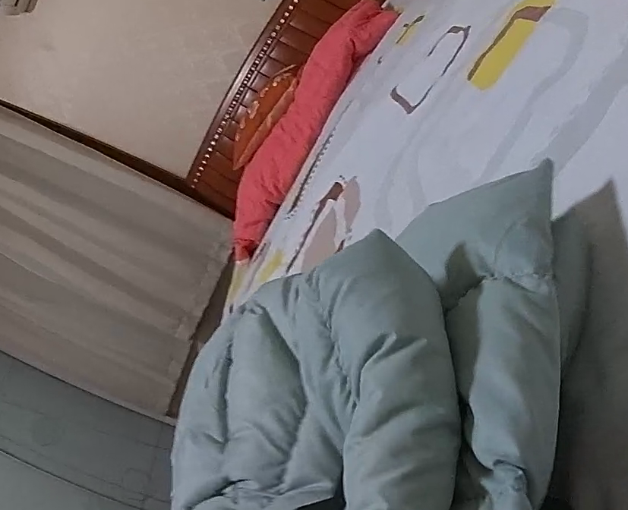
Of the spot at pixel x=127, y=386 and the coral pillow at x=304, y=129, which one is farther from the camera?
the spot at pixel x=127, y=386
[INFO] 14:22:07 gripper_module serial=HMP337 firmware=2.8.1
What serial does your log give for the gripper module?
The serial is HMP337.
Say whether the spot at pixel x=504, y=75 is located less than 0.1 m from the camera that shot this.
no
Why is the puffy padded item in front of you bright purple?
It isn't bright purple; the puffy padded item is a pale grey-green.
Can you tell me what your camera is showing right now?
I see a tilted view of a bedroom, with a puffy pale green padded item in front of a bed that has a patterned white sheet, red and orange cushions and a brown headboard, next to a pale curtain.
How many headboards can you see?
I can see one headboard.
